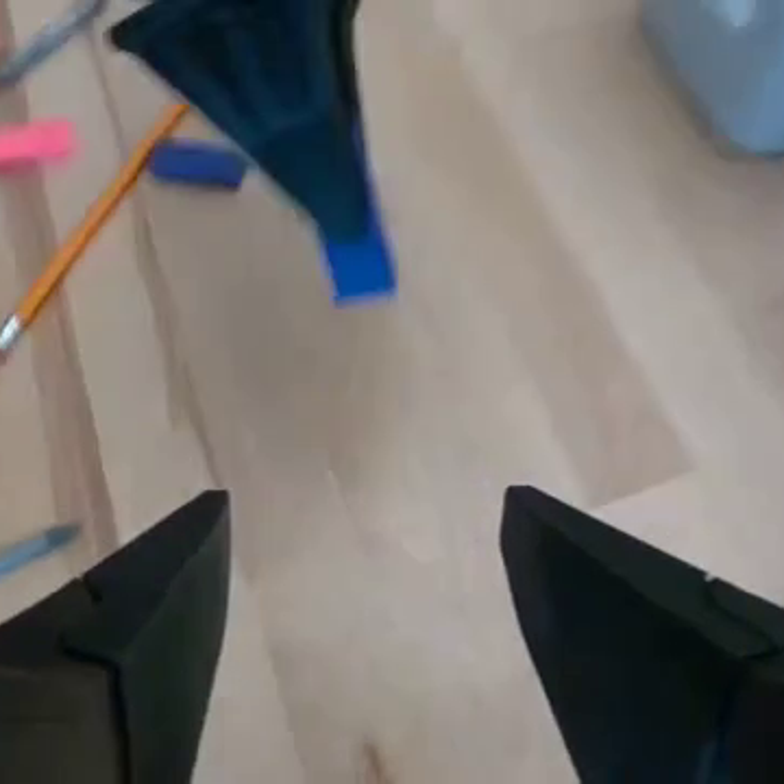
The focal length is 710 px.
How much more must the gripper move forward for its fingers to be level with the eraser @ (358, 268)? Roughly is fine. About 10 cm
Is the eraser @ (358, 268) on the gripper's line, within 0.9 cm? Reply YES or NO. NO
